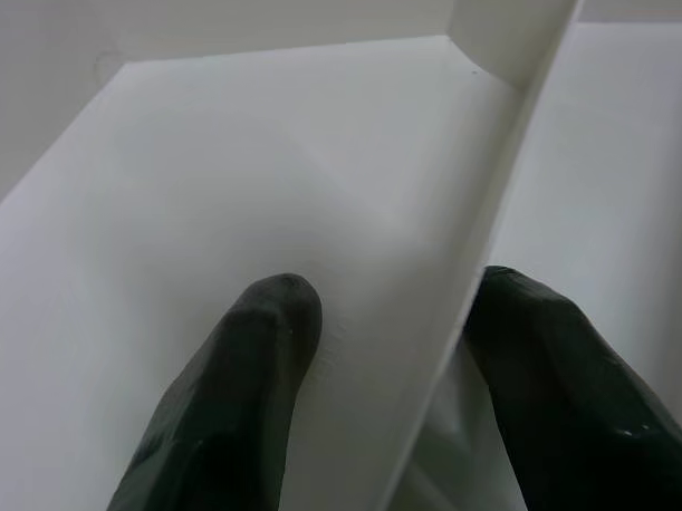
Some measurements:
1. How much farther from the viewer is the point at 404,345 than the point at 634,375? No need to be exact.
Roughly 4 centimetres.
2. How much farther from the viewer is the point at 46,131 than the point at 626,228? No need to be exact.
Roughly 7 centimetres.
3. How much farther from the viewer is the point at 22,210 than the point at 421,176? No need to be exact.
Roughly 3 centimetres.
